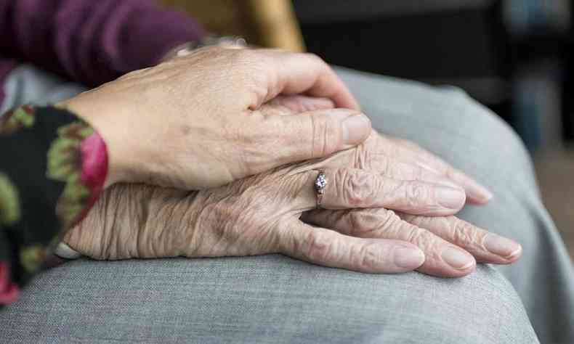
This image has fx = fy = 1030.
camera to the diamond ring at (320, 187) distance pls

Close to 48.1 cm.

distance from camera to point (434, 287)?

45.2 cm or so.

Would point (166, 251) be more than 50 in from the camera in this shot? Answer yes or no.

No.

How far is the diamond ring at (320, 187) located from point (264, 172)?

Somewhere around 2.9 cm.

